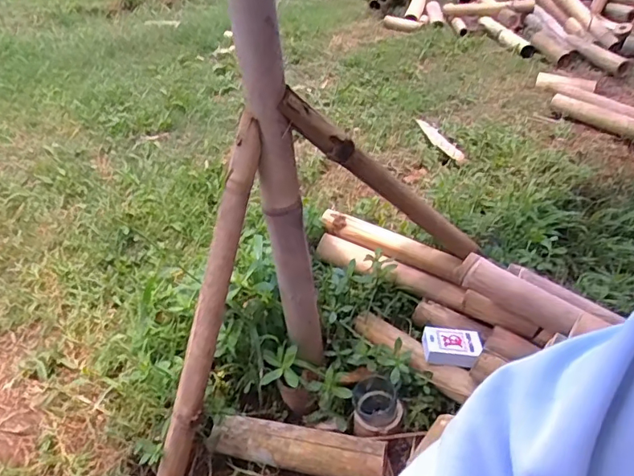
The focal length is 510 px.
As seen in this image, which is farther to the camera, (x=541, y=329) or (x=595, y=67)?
(x=595, y=67)

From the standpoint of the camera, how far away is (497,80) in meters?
1.674

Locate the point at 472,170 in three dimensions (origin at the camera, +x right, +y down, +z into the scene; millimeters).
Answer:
(400, -175, 1276)

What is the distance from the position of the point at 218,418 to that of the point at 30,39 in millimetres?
2105

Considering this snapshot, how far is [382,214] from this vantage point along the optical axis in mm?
1123

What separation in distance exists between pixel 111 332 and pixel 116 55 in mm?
1568

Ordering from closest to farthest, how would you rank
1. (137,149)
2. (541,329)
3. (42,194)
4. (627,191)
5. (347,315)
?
1. (541,329)
2. (347,315)
3. (627,191)
4. (42,194)
5. (137,149)

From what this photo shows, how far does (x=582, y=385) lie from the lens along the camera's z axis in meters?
0.265

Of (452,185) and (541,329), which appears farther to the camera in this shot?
(452,185)

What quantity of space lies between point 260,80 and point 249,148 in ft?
0.285

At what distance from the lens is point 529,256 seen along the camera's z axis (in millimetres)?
991

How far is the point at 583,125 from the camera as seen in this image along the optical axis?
1.398m

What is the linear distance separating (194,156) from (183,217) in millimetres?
327

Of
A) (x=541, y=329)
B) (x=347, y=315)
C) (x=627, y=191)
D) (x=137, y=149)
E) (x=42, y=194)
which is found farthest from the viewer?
(x=137, y=149)

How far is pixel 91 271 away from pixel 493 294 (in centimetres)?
79.5

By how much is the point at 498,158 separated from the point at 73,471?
1.144 m

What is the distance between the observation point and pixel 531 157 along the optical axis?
4.245 ft

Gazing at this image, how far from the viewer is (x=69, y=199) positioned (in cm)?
129.5

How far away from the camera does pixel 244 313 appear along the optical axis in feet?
2.900

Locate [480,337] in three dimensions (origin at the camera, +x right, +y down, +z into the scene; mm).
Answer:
(294, 177, 888)

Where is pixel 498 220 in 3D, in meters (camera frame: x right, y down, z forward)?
(0.402, -0.038, 1.093)

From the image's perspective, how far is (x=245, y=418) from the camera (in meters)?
0.828

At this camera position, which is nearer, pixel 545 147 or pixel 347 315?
pixel 347 315
